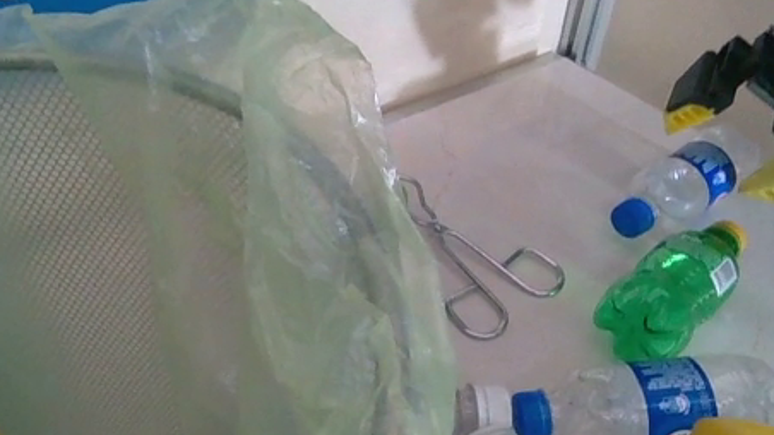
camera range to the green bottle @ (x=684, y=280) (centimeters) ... 46.0
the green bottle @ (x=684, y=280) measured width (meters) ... 0.057
